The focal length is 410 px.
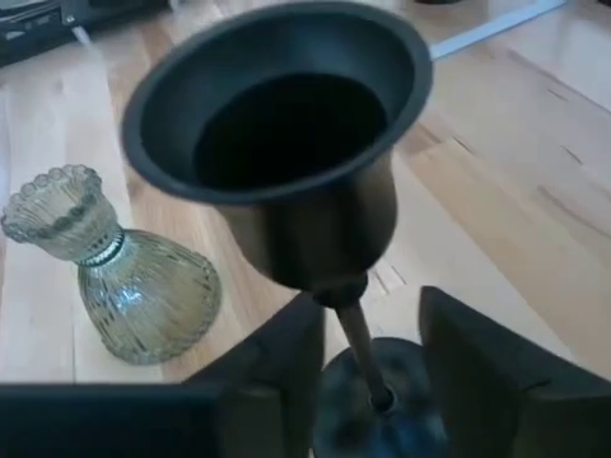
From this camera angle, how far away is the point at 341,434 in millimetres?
159

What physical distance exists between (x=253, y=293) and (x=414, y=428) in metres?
0.112

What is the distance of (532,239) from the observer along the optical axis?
0.691 ft

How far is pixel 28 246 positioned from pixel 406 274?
0.846ft

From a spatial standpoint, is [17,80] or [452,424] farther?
[17,80]

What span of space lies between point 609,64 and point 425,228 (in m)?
0.191

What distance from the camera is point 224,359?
0.067 m

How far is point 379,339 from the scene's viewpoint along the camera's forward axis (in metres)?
0.190

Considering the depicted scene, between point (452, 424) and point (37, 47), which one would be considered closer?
point (452, 424)

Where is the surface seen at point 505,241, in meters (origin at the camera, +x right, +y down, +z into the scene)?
(0.107, 0.006, 0.214)

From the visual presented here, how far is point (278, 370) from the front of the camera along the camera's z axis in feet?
0.203

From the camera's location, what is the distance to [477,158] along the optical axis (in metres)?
0.254

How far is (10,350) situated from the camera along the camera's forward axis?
0.810 feet

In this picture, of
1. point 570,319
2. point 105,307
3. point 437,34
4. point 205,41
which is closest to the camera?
point 205,41

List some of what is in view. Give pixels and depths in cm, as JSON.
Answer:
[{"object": "slim stem", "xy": [355, 333], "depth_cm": 9.5}, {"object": "cup", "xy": [284, 121], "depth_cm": 7.5}]

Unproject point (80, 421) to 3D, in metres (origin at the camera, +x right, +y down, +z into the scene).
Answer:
(-0.019, 0.016, 0.036)

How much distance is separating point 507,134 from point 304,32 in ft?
0.776

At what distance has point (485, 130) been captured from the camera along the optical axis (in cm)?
26.6
